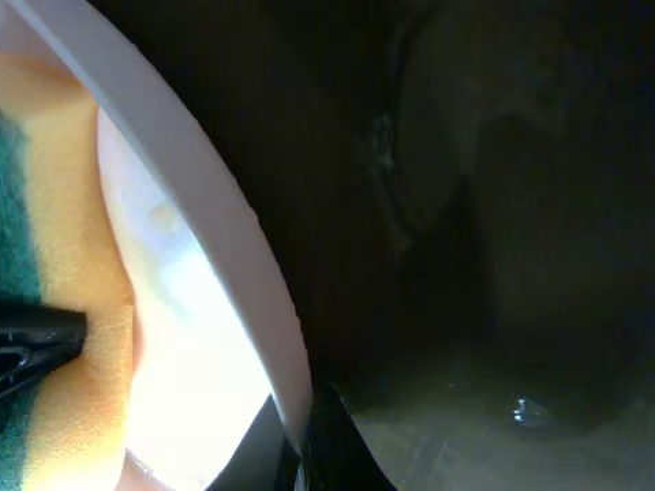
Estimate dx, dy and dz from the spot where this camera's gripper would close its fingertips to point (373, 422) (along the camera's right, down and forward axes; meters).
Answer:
(0.015, 0.003, 0.000)

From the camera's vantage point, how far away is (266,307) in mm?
75

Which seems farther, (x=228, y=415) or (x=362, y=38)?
(x=228, y=415)

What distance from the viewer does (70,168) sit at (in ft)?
0.296

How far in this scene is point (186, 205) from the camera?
0.069 metres

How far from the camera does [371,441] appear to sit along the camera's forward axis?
0.098 m

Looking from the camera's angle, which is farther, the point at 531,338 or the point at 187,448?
the point at 187,448

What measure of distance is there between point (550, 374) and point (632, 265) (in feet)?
0.071

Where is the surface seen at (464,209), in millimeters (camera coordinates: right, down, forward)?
(20, -5, 67)

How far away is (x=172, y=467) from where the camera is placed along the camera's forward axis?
149mm

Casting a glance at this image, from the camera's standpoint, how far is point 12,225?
0.286 feet

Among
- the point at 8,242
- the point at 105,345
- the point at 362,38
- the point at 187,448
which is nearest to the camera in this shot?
the point at 362,38

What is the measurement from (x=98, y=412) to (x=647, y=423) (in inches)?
4.57

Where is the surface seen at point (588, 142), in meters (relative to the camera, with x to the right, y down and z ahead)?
(0.032, -0.013, 0.056)

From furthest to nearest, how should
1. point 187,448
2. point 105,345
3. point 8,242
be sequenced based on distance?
point 187,448
point 105,345
point 8,242

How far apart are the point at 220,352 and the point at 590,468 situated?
0.079m

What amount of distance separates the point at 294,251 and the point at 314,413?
0.030m

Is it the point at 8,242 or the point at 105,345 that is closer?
the point at 8,242

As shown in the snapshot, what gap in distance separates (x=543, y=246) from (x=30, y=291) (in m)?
0.105

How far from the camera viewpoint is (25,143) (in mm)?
79

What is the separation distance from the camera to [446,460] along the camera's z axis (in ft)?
0.296

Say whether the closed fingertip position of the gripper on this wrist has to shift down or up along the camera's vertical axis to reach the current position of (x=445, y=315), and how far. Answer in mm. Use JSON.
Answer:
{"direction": "up", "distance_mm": 23}

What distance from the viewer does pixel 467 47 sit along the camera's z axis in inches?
2.28

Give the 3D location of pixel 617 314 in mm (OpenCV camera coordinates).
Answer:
(40, 10, 63)

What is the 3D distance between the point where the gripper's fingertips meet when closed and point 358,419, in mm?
13

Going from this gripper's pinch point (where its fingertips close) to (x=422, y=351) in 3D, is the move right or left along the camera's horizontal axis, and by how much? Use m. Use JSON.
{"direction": "right", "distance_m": 0.022}
